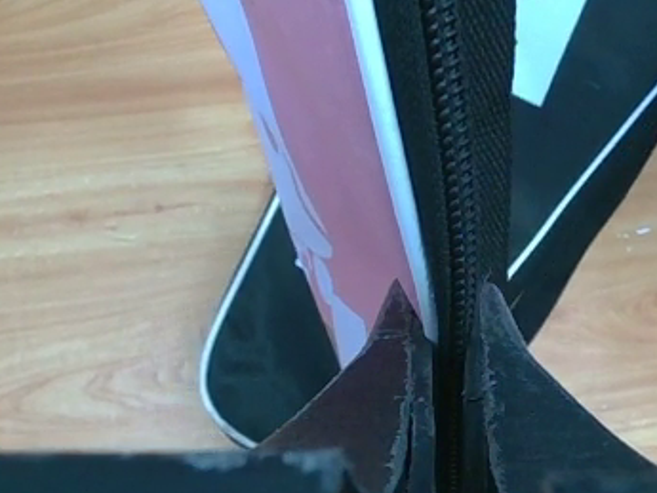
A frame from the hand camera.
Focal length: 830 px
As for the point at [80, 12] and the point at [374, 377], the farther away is the point at [80, 12].
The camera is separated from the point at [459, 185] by 108 millimetres.
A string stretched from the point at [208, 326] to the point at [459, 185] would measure 328 millimetres.
